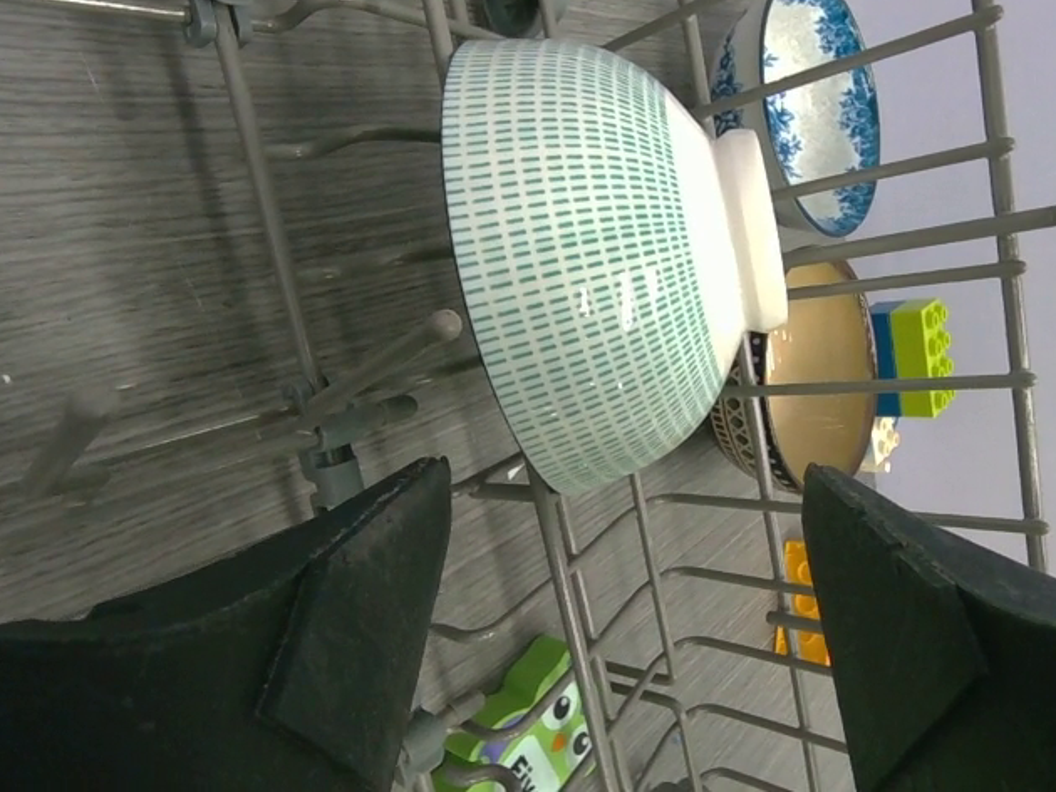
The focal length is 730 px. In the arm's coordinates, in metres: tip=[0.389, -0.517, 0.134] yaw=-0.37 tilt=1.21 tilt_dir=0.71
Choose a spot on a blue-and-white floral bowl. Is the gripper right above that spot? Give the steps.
Blue-and-white floral bowl: pixel (797, 30)
Spot straight below the gripper: (581, 480)
Error right in the picture ~ 0.191 m
Error up in the picture ~ 0.215 m
Picture right, in the arm's axes = (cos(yaw), sin(yaw)) = (cos(-0.37), sin(-0.37)) = (0.932, -0.362)
Picture up, in the arm's axes = (-sin(yaw), cos(yaw)) = (0.362, 0.932)
Move = error right * picture right + error up * picture up = 0.191 * (0.932, -0.362) + 0.215 * (0.362, 0.932) = (0.256, 0.131) m
New position = tip + move = (0.389, -0.517) + (0.256, 0.131) = (0.645, -0.386) m
Distance to move = sqrt(0.256**2 + 0.131**2) = 0.288 m
Lined up (within 0.02 m)? 0.288 >= 0.02, so no
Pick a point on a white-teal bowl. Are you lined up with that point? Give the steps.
White-teal bowl: pixel (609, 206)
Spot straight below the gripper: (581, 480)
Error right in the picture ~ -0.014 m (as if seen from straight overhead; perspective puts the point's pixel right of the landing spot)
Error up in the picture ~ 0.053 m
Picture right, in the arm's axes = (cos(yaw), sin(yaw)) = (cos(-0.37), sin(-0.37)) = (0.932, -0.362)
Picture up, in the arm's axes = (-sin(yaw), cos(yaw)) = (0.362, 0.932)
Move = error right * picture right + error up * picture up = -0.014 * (0.932, -0.362) + 0.053 * (0.362, 0.932) = (0.006, 0.054) m
New position = tip + move = (0.389, -0.517) + (0.006, 0.054) = (0.395, -0.463) m
Distance to move = sqrt(0.006**2 + 0.054**2) = 0.054 m
Lined up (within 0.02 m)? 0.054 >= 0.02, so no
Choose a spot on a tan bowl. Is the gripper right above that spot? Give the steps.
Tan bowl: pixel (817, 349)
Spot straight below the gripper: (581, 480)
Error right in the picture ~ 0.221 m
Error up in the picture ~ 0.062 m
Picture right, in the arm's axes = (cos(yaw), sin(yaw)) = (cos(-0.37), sin(-0.37)) = (0.932, -0.362)
Picture up, in the arm's axes = (-sin(yaw), cos(yaw)) = (0.362, 0.932)
Move = error right * picture right + error up * picture up = 0.221 * (0.932, -0.362) + 0.062 * (0.362, 0.932) = (0.228, -0.022) m
New position = tip + move = (0.389, -0.517) + (0.228, -0.022) = (0.617, -0.539) m
Distance to move = sqrt(0.228**2 + (-0.022)**2) = 0.229 m
Lined up (within 0.02 m)? 0.229 >= 0.02, so no
